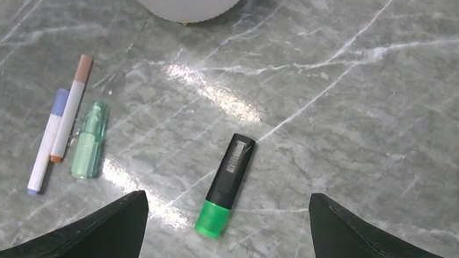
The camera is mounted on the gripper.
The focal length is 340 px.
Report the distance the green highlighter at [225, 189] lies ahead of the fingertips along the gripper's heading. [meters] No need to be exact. 0.11 metres
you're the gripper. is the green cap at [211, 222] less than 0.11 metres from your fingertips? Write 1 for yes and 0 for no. 0
